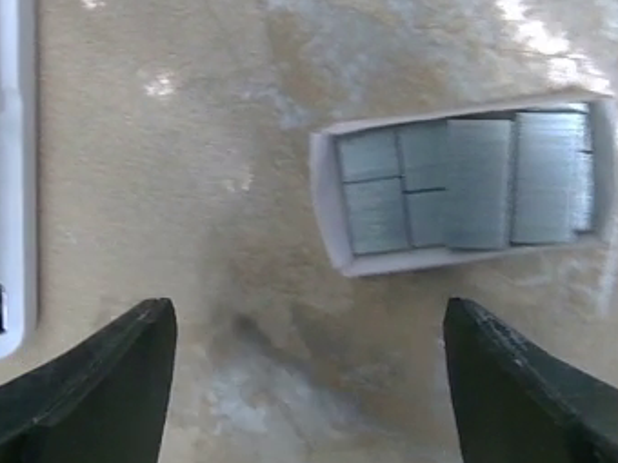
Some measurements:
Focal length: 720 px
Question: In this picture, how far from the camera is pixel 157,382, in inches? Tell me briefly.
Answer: From the lens, pixel 157,382 is about 5.2 inches away.

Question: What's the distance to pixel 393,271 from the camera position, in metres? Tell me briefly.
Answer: Pixel 393,271 is at a depth of 0.163 metres.

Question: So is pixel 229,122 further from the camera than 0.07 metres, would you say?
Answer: yes

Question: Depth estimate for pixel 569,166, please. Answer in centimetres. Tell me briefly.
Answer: The z-distance from the camera to pixel 569,166 is 14.0 centimetres.

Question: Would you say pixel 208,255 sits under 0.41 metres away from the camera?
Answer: yes

